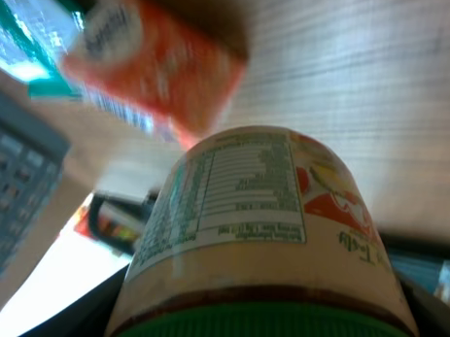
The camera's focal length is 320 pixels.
Would the lens need a shorter focus distance for the package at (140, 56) than for the green lid? no
For the grey slatted basket at (10, 151) to come late in a sideways sweep across the picture, which side should the sweep start on, right or left? right
If y coordinates were measured upward from the bottom edge of the photo, which of the green lid or the package would have the larger y? the package
To find the green lid in the image after spotting the package, should I look right or left? right
With pixel x increasing to the right, is the image centre's x minus the package's x-coordinate positive or negative? positive
